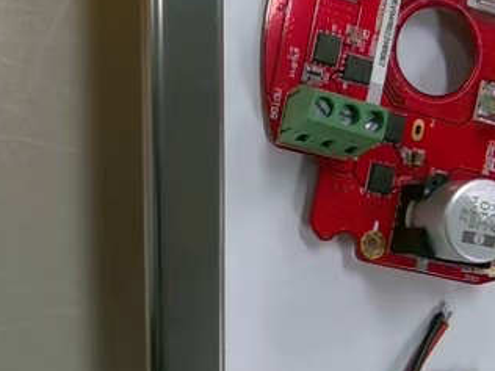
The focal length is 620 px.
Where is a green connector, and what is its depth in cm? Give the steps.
Position in the image: (309, 119)
Opposite edges: (284, 112), (383, 139)
Apparent size = √((383 - 284)² + (139 - 112)²) = 103 px
Physical size ≈ 1.9 cm
Depth = focal length · physical size / apparent size = 620 · 1.9 / 103 = 11.4 cm
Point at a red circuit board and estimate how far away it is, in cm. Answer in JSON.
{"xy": [448, 133], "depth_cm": 13.9}
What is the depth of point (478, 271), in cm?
14.1
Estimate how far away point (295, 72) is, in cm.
12.4
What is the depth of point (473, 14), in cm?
13.7
